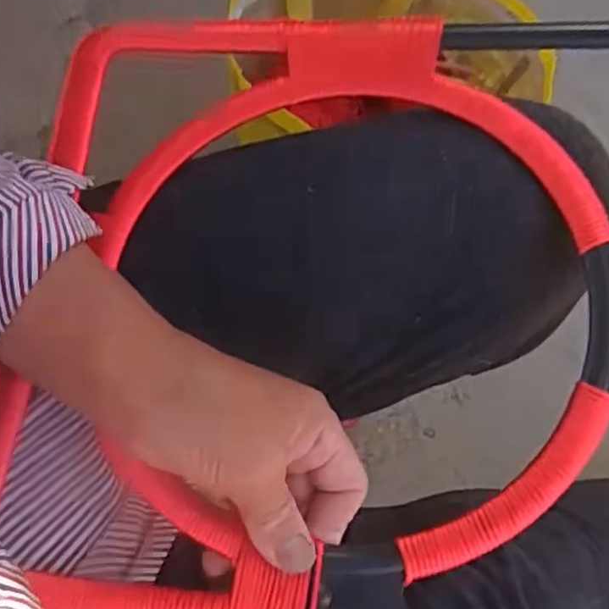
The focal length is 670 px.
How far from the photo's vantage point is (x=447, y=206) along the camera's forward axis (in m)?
0.351

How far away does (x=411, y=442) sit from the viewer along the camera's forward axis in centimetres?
75.1

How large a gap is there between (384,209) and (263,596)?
19.9 cm

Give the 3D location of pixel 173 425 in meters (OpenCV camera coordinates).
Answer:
(-0.054, 0.050, 0.264)

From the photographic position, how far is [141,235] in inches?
14.08

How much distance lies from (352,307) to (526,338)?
0.104 meters

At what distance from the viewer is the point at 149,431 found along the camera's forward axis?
267 millimetres

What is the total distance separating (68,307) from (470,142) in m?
0.218

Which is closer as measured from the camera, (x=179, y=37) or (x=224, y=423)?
(x=224, y=423)

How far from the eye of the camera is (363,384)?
0.395 metres

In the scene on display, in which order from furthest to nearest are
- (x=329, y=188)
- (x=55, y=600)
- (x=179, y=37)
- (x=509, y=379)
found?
(x=509, y=379) > (x=179, y=37) > (x=329, y=188) > (x=55, y=600)

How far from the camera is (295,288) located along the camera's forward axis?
368 millimetres

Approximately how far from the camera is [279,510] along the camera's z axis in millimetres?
277

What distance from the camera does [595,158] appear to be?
0.373 m

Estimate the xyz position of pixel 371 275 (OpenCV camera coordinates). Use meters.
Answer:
(0.035, -0.014, 0.362)

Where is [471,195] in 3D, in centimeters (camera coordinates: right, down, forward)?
(8.4, -5.3, 35.0)

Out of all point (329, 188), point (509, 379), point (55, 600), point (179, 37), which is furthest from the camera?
point (509, 379)

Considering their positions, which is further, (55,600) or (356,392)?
(356,392)

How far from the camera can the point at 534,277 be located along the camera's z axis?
354mm

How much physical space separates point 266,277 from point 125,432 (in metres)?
0.127

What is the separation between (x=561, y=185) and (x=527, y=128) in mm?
34

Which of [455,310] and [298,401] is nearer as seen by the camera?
[298,401]

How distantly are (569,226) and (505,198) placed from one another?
3.4 centimetres
